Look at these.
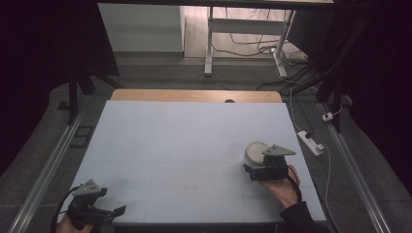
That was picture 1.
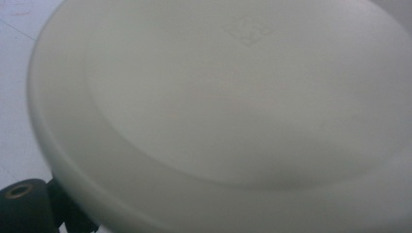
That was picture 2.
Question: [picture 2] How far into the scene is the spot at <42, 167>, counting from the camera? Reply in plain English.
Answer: From where the picture was taken, the spot at <42, 167> is about 14 cm away.

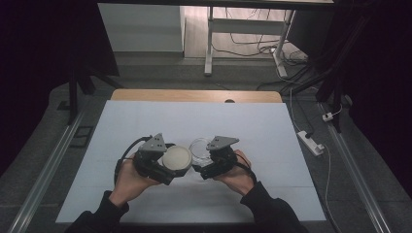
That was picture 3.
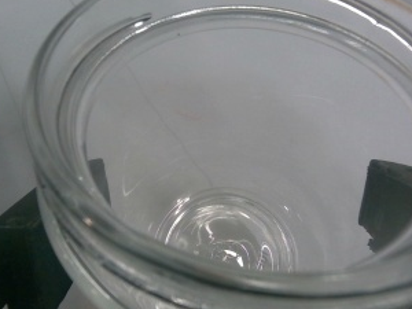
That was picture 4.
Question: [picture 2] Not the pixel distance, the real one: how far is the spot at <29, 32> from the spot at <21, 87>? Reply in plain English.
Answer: Between the spot at <29, 32> and the spot at <21, 87>, the distance is 8 cm.

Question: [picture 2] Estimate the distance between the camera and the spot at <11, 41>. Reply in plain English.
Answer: The camera sees the spot at <11, 41> at a depth of 21 cm.

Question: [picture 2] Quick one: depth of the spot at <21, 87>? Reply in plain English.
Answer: Looking through the camera, the spot at <21, 87> is about 18 cm away.

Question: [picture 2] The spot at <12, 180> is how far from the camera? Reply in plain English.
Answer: The camera is separated from the spot at <12, 180> by 14 cm.

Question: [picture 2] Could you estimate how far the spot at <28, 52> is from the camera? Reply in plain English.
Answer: From where the picture was taken, the spot at <28, 52> is about 21 cm away.

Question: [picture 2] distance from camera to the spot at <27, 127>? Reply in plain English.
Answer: Looking through the camera, the spot at <27, 127> is about 16 cm away.

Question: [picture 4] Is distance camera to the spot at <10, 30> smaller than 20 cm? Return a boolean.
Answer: false

